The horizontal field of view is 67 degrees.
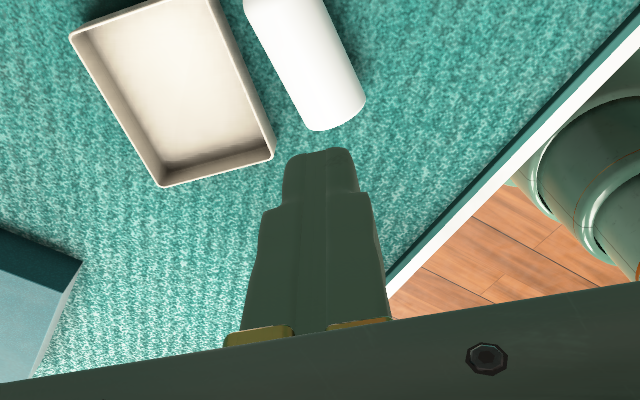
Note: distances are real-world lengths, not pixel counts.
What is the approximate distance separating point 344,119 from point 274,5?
11.8 centimetres

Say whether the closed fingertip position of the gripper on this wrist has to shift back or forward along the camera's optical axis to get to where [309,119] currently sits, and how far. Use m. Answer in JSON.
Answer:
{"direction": "forward", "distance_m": 0.308}

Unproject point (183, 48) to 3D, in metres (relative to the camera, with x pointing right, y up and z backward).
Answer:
(-0.136, 0.151, -0.481)

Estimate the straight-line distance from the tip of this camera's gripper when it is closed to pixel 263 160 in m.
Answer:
0.369

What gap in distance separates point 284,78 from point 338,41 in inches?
2.31

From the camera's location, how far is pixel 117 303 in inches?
27.73

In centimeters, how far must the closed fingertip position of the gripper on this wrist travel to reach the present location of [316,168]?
1.6

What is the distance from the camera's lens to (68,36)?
0.481 meters

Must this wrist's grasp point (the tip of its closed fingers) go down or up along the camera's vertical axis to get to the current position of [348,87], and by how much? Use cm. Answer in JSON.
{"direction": "up", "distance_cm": 9.6}

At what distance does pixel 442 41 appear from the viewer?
0.470 meters

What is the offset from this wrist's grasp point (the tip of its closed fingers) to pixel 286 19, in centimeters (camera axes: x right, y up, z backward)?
(-2.9, 14.3, -24.8)

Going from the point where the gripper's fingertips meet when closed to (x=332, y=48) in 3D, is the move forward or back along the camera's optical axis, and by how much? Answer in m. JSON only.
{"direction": "forward", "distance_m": 0.274}

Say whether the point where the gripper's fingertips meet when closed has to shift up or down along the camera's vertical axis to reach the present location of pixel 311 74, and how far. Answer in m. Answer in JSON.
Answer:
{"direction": "up", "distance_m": 0.104}

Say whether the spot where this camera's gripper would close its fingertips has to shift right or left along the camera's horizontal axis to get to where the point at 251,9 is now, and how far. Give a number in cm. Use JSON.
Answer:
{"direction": "left", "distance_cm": 5.9}

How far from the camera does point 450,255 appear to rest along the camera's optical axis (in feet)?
5.774

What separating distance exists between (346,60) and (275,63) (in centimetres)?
6.5

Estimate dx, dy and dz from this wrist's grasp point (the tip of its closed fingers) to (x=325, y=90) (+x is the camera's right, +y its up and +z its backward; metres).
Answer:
(0.004, 0.092, -0.283)

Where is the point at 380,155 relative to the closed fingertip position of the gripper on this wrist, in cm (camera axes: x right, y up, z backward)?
(6.7, 4.3, -39.4)

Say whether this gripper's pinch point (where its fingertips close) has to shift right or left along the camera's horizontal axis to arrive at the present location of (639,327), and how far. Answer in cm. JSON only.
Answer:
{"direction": "right", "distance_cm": 3.6}

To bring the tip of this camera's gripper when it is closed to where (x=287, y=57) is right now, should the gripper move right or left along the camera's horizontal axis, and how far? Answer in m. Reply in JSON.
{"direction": "left", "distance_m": 0.029}
